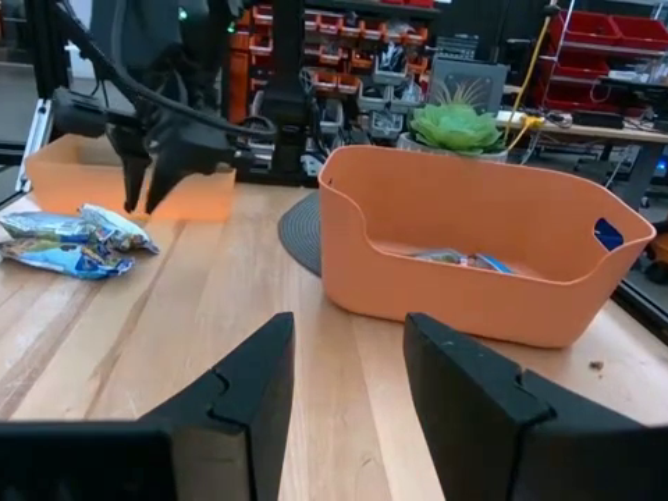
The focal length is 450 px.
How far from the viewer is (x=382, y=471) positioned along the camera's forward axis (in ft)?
0.890

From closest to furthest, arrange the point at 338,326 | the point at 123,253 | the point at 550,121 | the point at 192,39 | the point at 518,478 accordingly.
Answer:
the point at 518,478, the point at 192,39, the point at 338,326, the point at 123,253, the point at 550,121

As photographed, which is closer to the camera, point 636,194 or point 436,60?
point 436,60

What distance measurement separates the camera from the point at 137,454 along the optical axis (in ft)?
0.110

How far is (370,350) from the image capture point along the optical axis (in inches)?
14.76

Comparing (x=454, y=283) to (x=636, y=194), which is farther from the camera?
(x=636, y=194)

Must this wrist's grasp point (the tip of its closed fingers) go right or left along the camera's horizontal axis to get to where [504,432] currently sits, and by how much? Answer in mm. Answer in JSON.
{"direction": "right", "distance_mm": 20}

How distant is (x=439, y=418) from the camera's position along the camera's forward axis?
8.6 cm

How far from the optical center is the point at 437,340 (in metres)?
0.089

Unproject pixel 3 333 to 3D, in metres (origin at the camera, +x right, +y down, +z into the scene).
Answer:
(-0.258, 0.065, 0.332)

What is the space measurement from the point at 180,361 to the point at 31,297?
0.162 metres

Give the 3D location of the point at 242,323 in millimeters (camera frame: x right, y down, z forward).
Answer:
(-79, 63, 384)

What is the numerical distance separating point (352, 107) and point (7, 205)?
2.015 metres

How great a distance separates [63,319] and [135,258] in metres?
0.116

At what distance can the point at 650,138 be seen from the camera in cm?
244.4

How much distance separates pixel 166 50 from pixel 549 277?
0.447 meters

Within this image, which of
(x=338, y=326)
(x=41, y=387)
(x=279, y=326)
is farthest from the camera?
(x=338, y=326)

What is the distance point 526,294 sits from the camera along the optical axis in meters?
0.366

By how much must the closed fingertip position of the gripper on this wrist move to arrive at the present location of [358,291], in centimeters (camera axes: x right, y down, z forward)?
(1.7, 1.7, 28.6)

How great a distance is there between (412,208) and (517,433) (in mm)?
470

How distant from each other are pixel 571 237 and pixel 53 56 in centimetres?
72.1

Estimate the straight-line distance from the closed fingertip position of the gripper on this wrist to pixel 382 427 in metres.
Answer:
0.218

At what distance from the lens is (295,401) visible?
12.31 inches

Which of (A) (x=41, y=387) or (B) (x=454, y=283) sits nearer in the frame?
(A) (x=41, y=387)

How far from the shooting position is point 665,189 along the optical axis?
348.5 cm

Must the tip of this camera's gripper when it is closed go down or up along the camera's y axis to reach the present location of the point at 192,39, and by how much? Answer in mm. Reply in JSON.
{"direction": "up", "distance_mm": 186}

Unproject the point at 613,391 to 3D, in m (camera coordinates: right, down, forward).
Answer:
(0.220, 0.112, 0.365)
